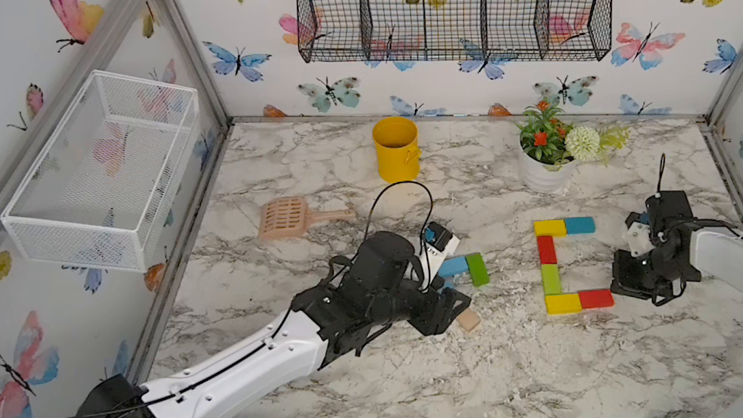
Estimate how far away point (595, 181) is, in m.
1.124
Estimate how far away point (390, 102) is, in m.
1.246
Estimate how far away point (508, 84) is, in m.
1.194
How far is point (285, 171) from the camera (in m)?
1.138
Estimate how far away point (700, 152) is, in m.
1.180
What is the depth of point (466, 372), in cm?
86.5
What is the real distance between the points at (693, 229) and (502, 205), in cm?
44.7
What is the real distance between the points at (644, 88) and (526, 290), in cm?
57.4
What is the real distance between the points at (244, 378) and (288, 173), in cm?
68.6
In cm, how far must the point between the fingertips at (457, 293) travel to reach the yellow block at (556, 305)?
22.4
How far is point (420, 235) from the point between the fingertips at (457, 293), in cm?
16.1
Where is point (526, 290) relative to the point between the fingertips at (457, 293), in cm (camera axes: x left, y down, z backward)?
-13.2, 3.1, -14.7
